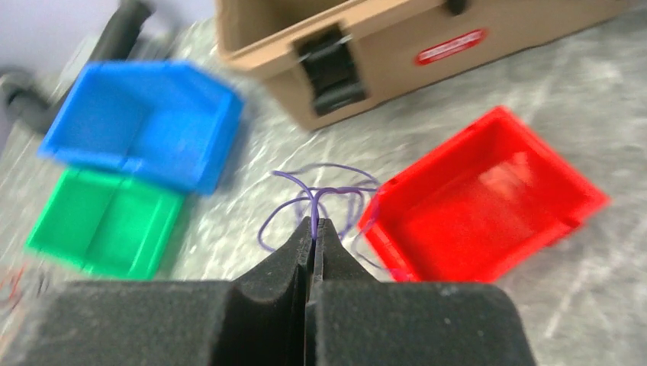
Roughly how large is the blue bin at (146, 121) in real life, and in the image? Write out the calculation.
True span ≈ 25.1 cm
Edge pixels: (66, 98), (232, 138)
Span in the image = √((232 − 66)² + (138 − 98)²) = 171 px
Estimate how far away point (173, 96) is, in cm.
50.1
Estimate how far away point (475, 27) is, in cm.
33.8
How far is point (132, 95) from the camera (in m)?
0.538
